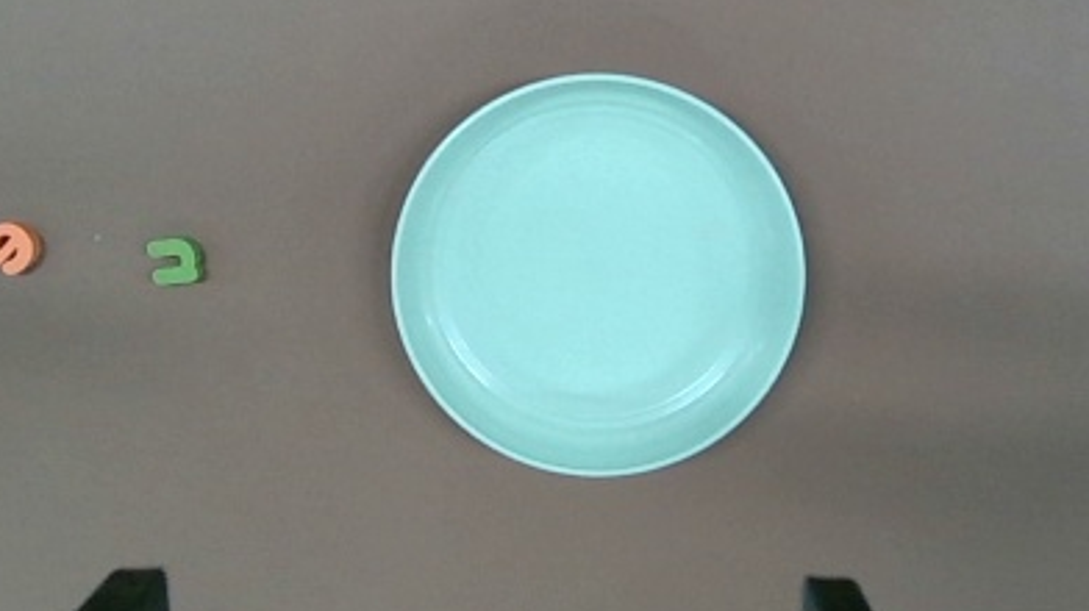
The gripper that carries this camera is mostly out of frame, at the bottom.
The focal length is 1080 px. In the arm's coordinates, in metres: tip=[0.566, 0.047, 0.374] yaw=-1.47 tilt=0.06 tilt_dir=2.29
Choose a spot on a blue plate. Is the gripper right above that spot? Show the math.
Blue plate: at (598, 248)
Where the gripper would land: (574, 217)
Gap right in the picture ≈ 0.012 m
Gap up in the picture ≈ -0.015 m
Picture right, in the arm's axes = (cos(yaw), sin(yaw)) = (cos(-1.47), sin(-1.47)) = (0.101, -0.995)
Picture up, in the arm's axes = (-sin(yaw), cos(yaw)) = (0.995, 0.101)
Move = gap right * picture right + gap up * picture up = 0.012 * (0.101, -0.995) + (-0.015) * (0.995, 0.101) = (-0.014, -0.013) m
Target = tip + move = (0.566, 0.047) + (-0.014, -0.013) = (0.552, 0.034) m
Distance to move = sqrt((-0.014)^2 + (-0.013)^2) = 0.019 m
Lined up (within 0.02 m)? 0.019 < 0.02, so yes
